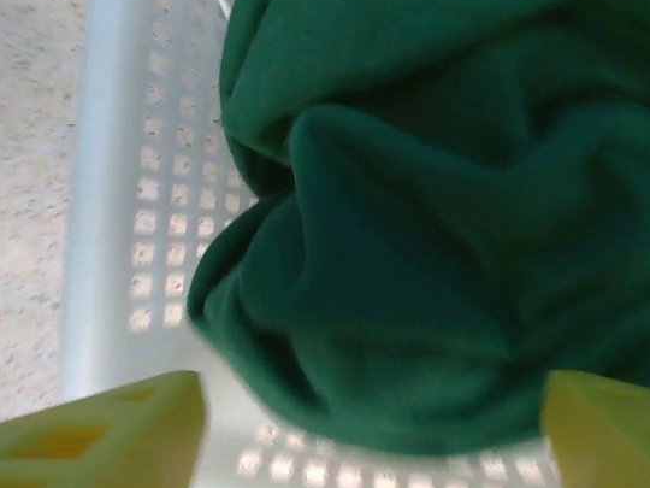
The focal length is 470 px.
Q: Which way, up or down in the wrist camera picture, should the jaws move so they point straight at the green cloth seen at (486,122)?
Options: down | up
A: up
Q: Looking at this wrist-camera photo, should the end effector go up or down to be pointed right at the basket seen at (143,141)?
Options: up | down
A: up
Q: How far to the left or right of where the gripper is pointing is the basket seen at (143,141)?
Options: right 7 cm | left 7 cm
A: left 7 cm
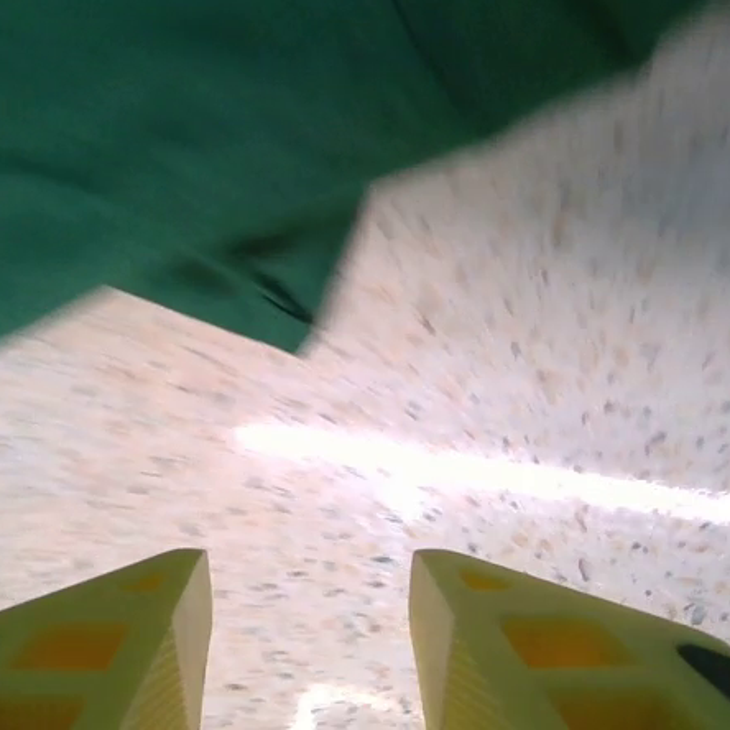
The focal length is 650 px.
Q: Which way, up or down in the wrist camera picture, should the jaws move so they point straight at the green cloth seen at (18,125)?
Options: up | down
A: up
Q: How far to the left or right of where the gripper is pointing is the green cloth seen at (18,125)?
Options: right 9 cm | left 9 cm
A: left 9 cm
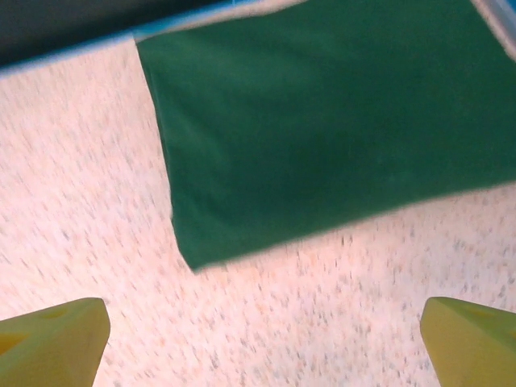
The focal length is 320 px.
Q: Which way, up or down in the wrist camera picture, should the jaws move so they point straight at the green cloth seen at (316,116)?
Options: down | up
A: up
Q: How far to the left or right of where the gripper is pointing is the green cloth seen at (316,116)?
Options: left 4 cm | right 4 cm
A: right 4 cm
